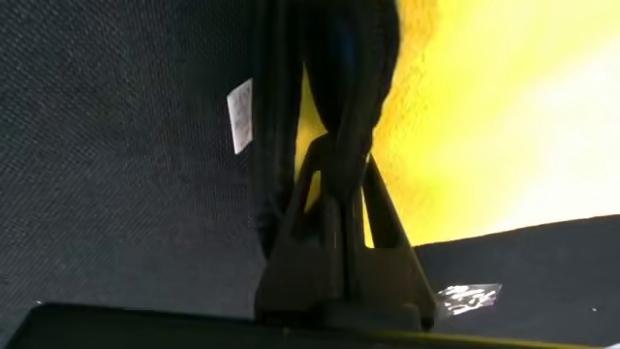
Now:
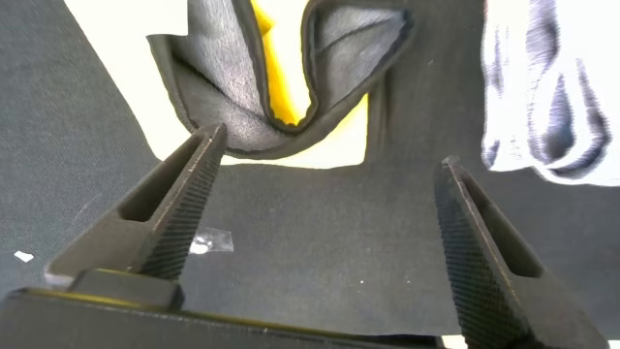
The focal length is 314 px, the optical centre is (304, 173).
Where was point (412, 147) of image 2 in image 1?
out of view
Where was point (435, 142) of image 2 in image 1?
out of view
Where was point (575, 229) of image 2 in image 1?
out of view
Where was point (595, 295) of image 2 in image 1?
out of view
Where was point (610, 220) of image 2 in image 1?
out of view
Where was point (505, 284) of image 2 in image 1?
on the gripper
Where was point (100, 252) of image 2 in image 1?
on the gripper
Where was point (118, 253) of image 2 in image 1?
on the gripper
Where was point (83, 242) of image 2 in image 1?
on the gripper
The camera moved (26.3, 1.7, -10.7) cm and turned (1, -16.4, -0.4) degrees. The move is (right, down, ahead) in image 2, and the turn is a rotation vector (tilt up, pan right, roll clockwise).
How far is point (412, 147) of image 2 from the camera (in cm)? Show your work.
Same point in image 1: out of view, so can't triangulate
Estimated depth: about 23.7 cm
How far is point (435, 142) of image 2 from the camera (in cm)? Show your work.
Same point in image 1: out of view, so can't triangulate
Estimated depth: about 23.5 cm
